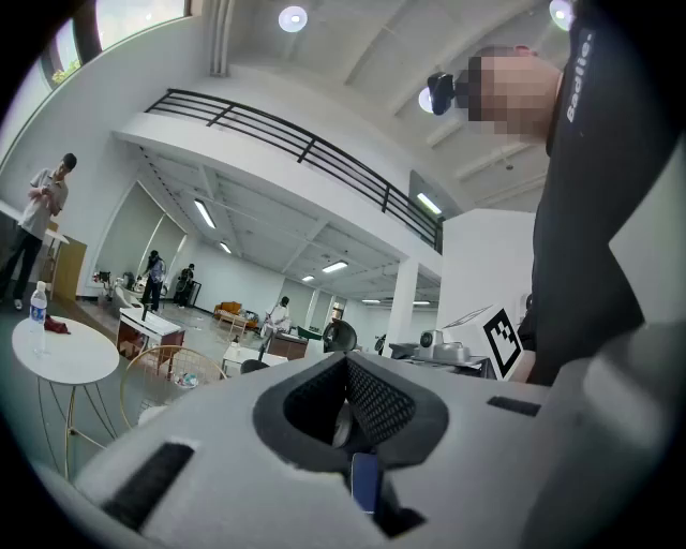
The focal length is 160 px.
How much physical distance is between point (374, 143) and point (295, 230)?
2.547m

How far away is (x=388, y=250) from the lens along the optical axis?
246.3 centimetres

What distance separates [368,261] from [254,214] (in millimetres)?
2675

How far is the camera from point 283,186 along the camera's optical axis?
1.675m

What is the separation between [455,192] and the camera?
3.968 metres

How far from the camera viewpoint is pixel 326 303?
17.406 ft

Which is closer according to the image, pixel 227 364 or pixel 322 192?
pixel 227 364

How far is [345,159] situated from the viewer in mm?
2419

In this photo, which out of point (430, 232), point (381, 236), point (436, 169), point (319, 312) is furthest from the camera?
point (319, 312)

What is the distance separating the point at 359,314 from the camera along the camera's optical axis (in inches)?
226.18

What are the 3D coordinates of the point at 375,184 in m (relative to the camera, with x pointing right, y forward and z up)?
(0.558, 2.563, 1.541)

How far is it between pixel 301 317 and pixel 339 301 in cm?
137.5

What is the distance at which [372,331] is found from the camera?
5.821 meters

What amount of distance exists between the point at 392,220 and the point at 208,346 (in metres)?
4.350

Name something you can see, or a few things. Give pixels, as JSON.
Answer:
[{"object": "chair", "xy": [160, 375]}]

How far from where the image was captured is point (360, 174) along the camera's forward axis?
2.432 m

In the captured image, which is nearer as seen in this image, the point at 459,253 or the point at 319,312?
the point at 459,253

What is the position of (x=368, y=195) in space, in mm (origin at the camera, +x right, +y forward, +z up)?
(399, 2439, 1262)
